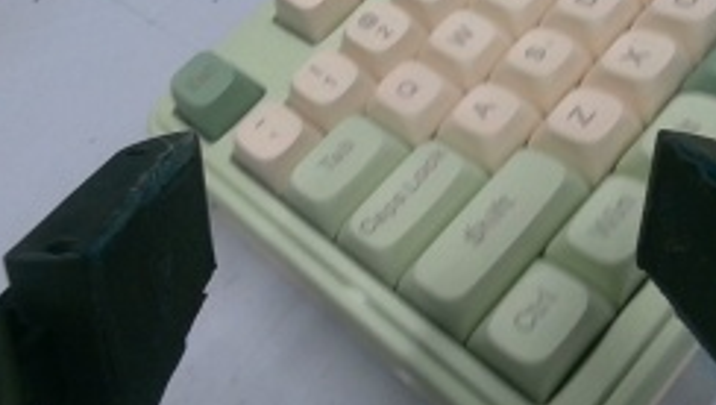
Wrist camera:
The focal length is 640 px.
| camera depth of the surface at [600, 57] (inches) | 6 |
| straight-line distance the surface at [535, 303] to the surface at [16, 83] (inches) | 9 |
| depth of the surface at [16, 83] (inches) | 11 |
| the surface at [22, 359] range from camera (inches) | 3 |
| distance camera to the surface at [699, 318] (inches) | 3 |
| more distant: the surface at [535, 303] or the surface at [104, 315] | surface at [535, 303] |
